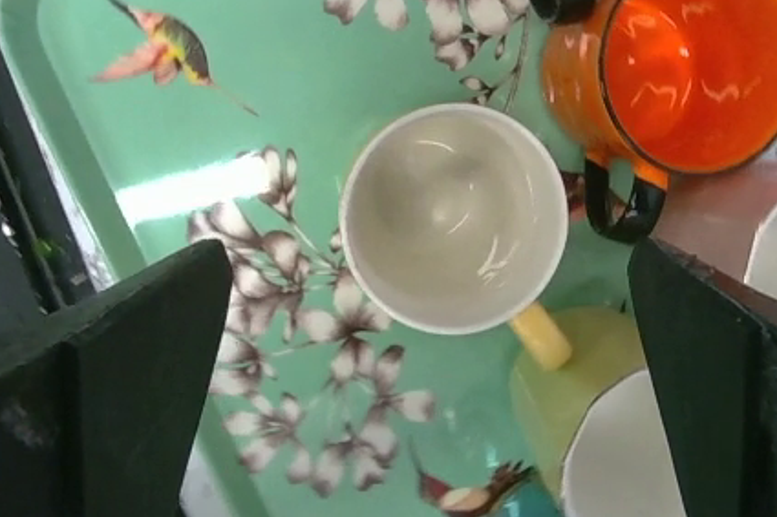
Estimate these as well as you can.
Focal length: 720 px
> Which direction, right or left, must x grow across the image so that the white mug at pixel (452, 200) gets a larger x than the black handle at pixel (569, 4)?
left
> When the white mug at pixel (452, 200) is pulled away from the black handle at pixel (569, 4), which side of the white mug at pixel (452, 200) goes last, right or left?
right
> Which has less clearance from the photo's bottom edge, the black handle at pixel (569, 4) or the white mug at pixel (452, 200)?
the white mug
> Which of the white mug at pixel (452, 200) or the black handle at pixel (569, 4) would a wiper moving downward from the image's top border reach sooner?
the black handle
